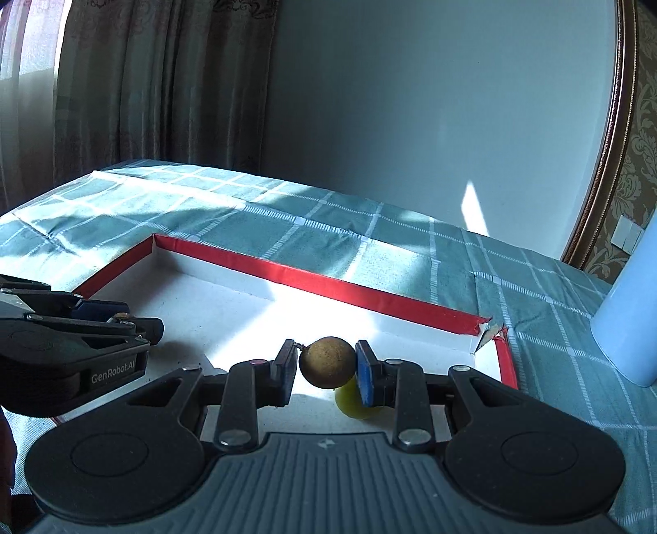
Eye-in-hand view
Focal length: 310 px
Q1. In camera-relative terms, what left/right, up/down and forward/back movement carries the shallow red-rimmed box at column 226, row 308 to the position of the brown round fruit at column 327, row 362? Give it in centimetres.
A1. right: 8.2, then down: 0.9, then back: 11.7

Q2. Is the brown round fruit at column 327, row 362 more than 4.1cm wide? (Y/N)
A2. N

